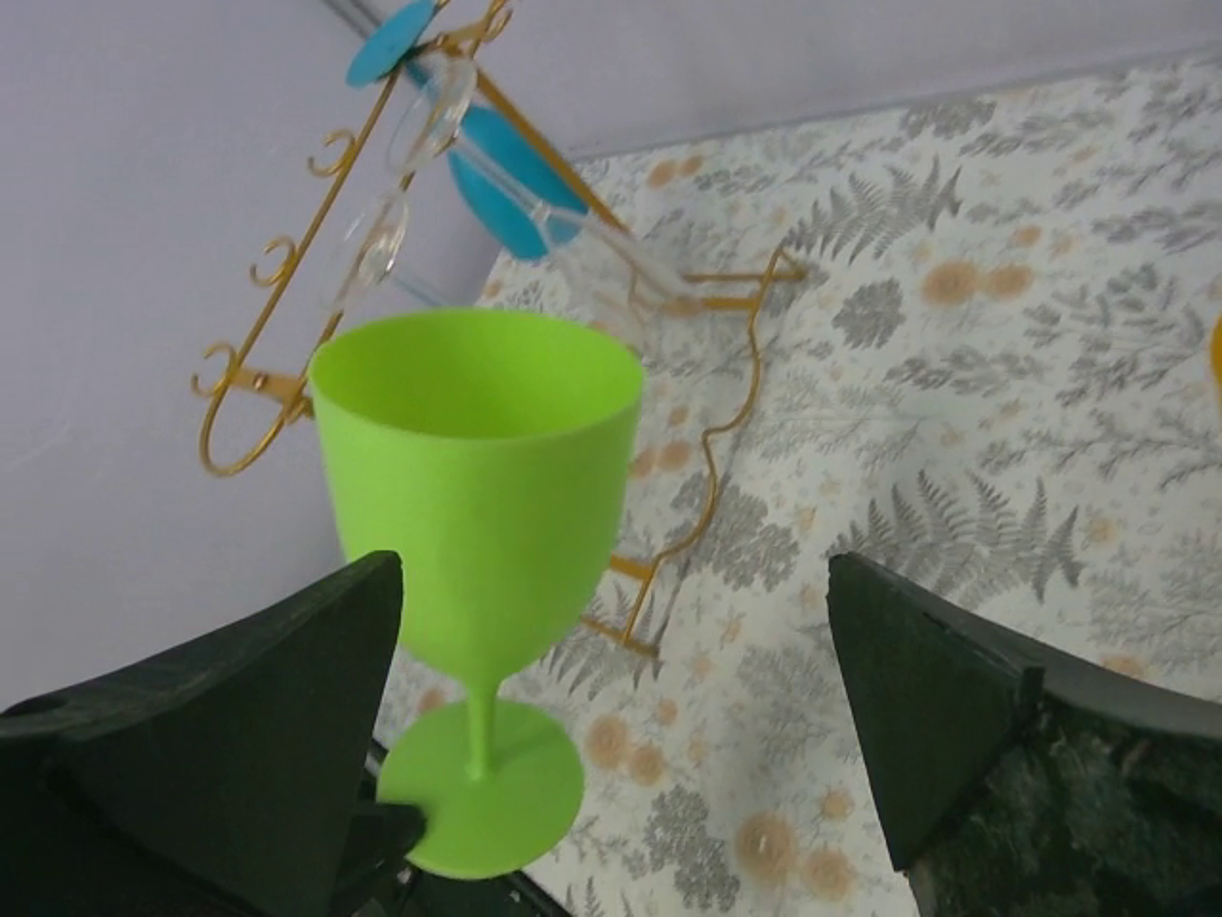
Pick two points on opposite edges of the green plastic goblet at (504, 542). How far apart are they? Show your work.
Real span ≈ 18.0 cm
Opposite edges: (465, 308), (554, 843)
Span in the image = sqrt((554 - 465)^2 + (843 - 308)^2) = 542 px
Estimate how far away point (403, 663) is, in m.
0.756
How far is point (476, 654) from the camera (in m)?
0.202
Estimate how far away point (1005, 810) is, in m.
0.080
